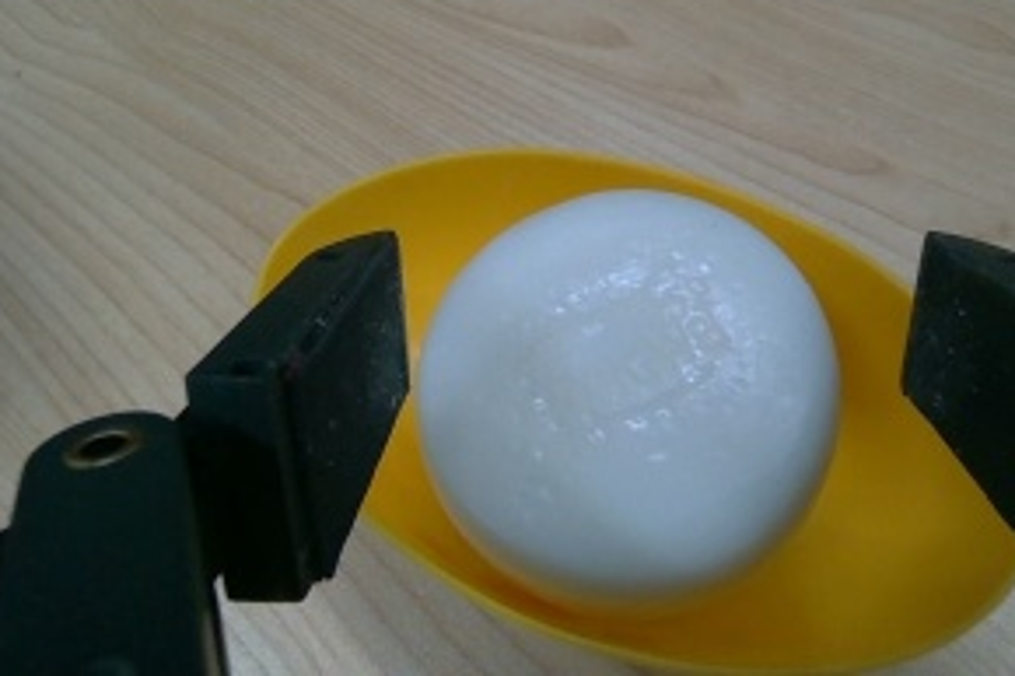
Would someone who claims the shallow yellow plastic dish at [897, 565] lies left of the image centre be mistaken?
Answer:
Yes.
If the robot turned its wrist camera as little as possible so that the shallow yellow plastic dish at [897, 565] just slipped out of view, would it turn left or right?
Answer:
Left.
